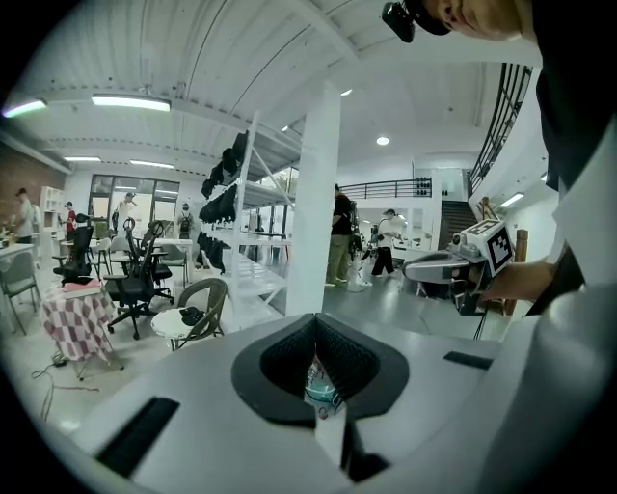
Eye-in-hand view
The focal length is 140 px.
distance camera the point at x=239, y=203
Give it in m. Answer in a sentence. The point at x=239, y=203 lies at roughly 0.89 m from the camera.
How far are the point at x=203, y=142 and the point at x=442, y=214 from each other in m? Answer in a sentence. The Euclidean distance from the point at x=203, y=142 to the point at x=442, y=214 measures 5.00 m.
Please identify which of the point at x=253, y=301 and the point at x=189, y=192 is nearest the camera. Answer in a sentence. Of the two, the point at x=253, y=301 and the point at x=189, y=192, the one nearest the camera is the point at x=253, y=301.
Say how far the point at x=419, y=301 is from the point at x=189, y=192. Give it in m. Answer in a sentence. The straight-line distance between the point at x=419, y=301 and the point at x=189, y=192 is 6.30 m.
